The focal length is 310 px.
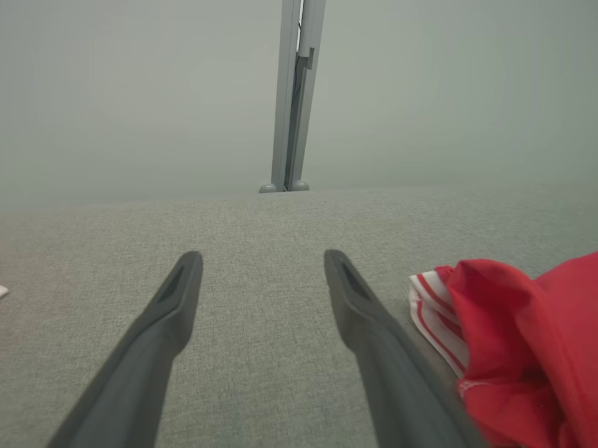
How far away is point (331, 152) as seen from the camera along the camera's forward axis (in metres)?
0.69

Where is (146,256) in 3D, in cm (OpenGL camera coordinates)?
(-13.0, -2.8, -24.7)

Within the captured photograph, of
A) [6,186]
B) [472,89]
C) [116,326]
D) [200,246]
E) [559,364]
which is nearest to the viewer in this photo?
[559,364]

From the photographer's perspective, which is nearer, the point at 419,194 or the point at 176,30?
the point at 419,194

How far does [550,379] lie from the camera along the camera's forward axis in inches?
5.10

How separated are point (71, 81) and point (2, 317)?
18.04 inches

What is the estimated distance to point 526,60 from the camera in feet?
2.19

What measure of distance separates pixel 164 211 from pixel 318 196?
0.612 ft

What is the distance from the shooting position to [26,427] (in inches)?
5.10

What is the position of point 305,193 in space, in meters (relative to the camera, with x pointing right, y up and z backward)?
(0.007, 0.039, -0.399)

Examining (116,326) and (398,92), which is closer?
(116,326)

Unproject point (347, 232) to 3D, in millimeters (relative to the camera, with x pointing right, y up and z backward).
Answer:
(47, -9, -307)

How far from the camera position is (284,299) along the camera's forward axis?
21.9 centimetres

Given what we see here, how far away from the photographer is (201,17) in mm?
482

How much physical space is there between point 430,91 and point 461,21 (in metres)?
0.12

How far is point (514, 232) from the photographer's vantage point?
1.107ft

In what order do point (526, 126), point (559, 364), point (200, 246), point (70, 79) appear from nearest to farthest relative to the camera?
1. point (559, 364)
2. point (200, 246)
3. point (70, 79)
4. point (526, 126)

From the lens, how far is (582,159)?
2.828 feet

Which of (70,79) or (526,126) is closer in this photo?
(70,79)

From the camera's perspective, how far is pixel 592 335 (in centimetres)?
13.8

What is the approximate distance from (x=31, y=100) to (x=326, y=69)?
0.52 m

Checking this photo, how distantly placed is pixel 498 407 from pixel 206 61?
57.8 centimetres

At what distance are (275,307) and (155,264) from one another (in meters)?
0.11
